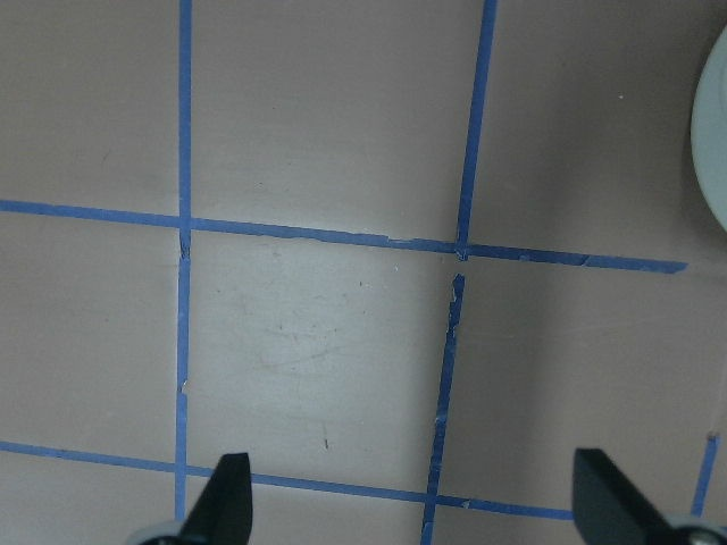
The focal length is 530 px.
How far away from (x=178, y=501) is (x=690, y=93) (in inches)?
23.27

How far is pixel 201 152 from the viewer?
1.491 feet

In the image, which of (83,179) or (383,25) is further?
(83,179)

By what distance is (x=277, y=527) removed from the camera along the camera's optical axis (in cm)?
52.7

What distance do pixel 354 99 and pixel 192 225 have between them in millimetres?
180

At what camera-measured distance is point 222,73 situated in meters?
0.439

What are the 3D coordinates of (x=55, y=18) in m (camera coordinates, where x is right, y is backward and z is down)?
(-0.260, -0.438, -0.214)

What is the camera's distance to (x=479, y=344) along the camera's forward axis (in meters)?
0.473

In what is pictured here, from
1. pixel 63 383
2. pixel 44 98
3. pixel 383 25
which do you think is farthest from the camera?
pixel 63 383

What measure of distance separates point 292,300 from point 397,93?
20.0 cm

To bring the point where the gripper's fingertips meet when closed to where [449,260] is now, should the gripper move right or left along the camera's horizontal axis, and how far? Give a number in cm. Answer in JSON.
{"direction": "right", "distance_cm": 6.0}

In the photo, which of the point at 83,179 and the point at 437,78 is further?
the point at 83,179

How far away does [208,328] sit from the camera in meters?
0.488

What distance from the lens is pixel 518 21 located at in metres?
0.415

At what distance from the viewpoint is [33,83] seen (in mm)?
451

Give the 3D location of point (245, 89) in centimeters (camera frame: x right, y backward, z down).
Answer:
(-10.1, -44.1, -15.5)

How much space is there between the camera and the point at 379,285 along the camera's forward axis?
0.468m

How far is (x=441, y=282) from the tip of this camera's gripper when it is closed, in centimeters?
31.2

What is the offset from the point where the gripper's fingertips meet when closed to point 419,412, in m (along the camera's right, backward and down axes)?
(0.037, -0.331, 0.071)

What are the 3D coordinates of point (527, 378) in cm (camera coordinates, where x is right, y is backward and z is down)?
(14.6, -47.7, 9.4)

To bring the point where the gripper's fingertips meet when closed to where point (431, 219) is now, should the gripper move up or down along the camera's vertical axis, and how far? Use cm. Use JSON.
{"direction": "up", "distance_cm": 10.5}

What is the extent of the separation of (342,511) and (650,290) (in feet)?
1.155

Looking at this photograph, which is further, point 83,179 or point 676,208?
point 83,179

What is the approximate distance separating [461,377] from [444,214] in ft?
0.493

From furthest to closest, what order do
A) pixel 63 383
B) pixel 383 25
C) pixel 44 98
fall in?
pixel 63 383 → pixel 44 98 → pixel 383 25

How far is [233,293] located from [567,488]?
361 mm

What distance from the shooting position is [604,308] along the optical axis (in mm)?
458
